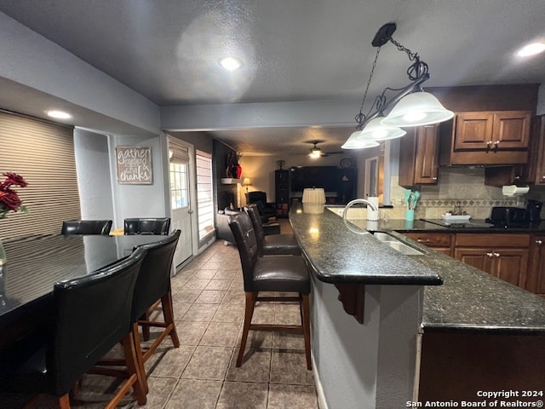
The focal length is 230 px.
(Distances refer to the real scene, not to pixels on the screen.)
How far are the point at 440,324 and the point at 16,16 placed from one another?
2.74m

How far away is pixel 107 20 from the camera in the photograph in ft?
4.79

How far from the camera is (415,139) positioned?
2625 millimetres

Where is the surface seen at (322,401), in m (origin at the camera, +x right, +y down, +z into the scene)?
(0.30, 1.19, 1.38)

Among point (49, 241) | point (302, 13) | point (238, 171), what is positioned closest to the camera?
point (302, 13)

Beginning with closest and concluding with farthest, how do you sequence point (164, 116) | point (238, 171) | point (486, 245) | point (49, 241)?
point (49, 241) → point (486, 245) → point (164, 116) → point (238, 171)

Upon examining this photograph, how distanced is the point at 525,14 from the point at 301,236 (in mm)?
1985

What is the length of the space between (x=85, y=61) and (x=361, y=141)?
258 cm

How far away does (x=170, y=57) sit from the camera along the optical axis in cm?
188

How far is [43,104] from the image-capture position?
1924 mm

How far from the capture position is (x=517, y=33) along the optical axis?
1.61 metres

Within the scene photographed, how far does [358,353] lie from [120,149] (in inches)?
141

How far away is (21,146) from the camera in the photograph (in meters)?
2.31

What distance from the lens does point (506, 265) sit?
2.36 m

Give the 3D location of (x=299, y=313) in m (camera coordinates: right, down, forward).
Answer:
(0.28, 1.14, 2.39)

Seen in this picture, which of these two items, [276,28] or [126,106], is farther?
[126,106]

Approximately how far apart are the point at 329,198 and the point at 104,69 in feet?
23.4

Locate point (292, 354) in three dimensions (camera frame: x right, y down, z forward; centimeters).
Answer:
(16, 123, 185)

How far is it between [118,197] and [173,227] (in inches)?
33.6

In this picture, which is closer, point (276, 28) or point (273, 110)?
point (276, 28)

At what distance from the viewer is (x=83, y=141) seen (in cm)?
301

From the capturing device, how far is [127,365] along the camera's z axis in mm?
1386

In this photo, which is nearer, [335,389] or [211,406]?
[335,389]
